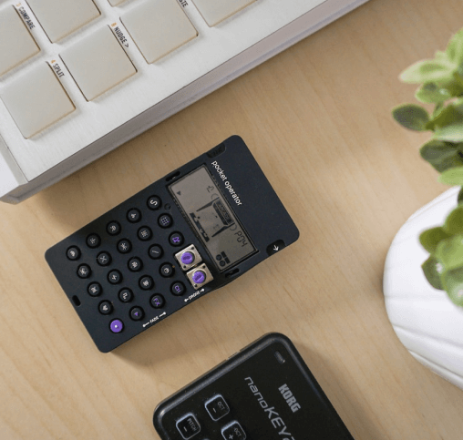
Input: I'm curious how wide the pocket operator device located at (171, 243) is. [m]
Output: 0.059 meters
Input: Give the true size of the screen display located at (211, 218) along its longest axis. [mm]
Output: 49 millimeters
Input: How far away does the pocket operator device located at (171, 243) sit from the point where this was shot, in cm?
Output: 34.2 centimeters
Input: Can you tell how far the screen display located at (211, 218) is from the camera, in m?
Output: 0.341 meters
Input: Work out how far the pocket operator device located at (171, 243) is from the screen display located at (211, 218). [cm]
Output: 2.3 centimeters
